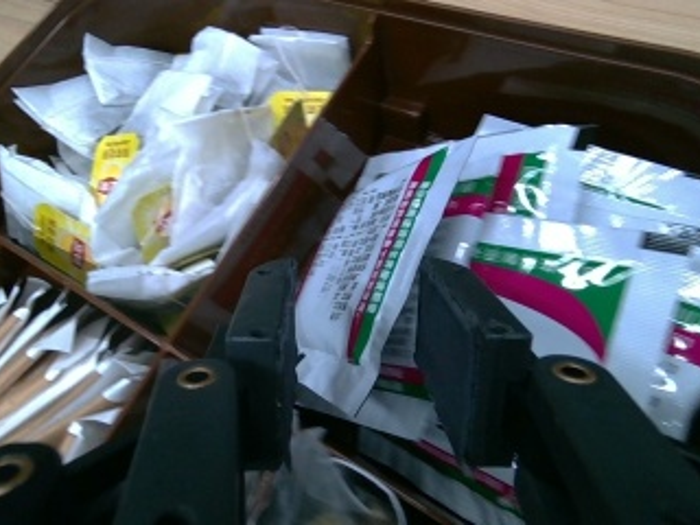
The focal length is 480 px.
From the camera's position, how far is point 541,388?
0.066 meters

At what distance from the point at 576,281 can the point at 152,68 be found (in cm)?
18.0

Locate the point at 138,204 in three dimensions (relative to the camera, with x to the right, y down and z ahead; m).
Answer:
(-0.068, -0.019, 0.148)

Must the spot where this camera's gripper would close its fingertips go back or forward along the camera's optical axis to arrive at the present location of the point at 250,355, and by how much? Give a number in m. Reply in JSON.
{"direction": "back", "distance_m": 0.043}

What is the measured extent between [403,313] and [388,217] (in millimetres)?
31

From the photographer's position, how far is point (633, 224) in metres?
0.134

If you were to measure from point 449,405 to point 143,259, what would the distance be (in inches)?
4.25

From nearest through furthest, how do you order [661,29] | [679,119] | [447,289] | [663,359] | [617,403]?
[617,403] → [447,289] → [663,359] → [679,119] → [661,29]

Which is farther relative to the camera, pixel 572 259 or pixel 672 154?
pixel 672 154

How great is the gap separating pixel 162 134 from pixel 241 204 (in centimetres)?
3.7

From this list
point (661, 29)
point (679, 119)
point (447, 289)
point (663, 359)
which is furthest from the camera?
point (661, 29)

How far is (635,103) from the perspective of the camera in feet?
0.457

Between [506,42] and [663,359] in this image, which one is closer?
[663,359]

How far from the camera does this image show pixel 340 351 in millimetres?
127

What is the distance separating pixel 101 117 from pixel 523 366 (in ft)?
0.585

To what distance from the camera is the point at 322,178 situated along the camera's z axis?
0.167 metres

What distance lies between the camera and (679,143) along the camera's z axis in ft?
0.467

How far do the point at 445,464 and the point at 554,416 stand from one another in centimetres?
6.9

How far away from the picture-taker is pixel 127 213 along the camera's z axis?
0.147 meters

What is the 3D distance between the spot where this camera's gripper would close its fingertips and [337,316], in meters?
0.023

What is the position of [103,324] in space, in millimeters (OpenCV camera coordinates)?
(-81, 20, 151)

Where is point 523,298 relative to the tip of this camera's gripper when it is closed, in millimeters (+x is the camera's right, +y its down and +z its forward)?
(42, 3, 10)

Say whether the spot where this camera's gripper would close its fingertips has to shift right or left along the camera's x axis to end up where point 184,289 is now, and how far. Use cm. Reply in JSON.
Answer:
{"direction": "left", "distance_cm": 5.2}

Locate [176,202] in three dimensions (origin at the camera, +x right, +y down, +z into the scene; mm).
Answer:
(-57, -20, 152)

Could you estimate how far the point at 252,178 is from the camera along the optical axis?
0.143 m

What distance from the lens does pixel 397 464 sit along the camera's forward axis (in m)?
0.128

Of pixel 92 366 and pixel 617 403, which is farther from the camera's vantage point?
pixel 92 366
